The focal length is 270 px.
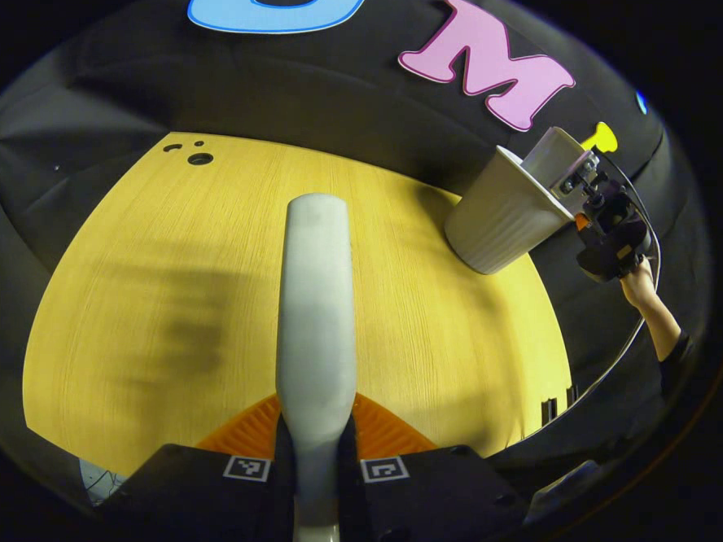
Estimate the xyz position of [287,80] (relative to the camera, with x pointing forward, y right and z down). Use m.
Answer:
(0.374, -0.121, -0.436)

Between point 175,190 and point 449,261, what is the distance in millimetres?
557

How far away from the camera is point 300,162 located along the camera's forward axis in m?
0.54

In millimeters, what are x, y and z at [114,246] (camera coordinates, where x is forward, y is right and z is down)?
(250, -355, -45)

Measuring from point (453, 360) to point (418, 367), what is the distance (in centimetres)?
7.4

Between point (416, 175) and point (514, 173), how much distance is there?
1.041 feet

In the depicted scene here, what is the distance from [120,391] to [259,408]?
23.0cm

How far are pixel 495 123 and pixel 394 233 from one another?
1.381 feet

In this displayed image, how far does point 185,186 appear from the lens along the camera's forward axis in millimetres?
368

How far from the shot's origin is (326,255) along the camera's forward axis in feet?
0.41

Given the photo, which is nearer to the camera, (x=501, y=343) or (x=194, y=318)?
(x=194, y=318)

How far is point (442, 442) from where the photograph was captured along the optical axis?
28.6 cm

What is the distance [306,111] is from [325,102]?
48mm

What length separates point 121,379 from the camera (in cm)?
17.2

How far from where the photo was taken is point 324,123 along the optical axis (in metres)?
0.50

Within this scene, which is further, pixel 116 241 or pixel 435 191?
pixel 435 191

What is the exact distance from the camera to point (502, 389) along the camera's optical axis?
0.39 metres

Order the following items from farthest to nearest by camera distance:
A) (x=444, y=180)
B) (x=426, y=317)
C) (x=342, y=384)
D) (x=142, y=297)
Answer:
(x=444, y=180), (x=426, y=317), (x=142, y=297), (x=342, y=384)

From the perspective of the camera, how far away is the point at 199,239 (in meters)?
0.32

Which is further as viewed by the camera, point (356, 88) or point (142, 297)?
point (356, 88)

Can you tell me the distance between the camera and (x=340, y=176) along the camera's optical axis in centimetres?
55.7

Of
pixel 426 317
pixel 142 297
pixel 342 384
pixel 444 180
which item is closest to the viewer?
pixel 342 384

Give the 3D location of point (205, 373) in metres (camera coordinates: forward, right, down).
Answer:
(0.229, -0.167, 0.130)
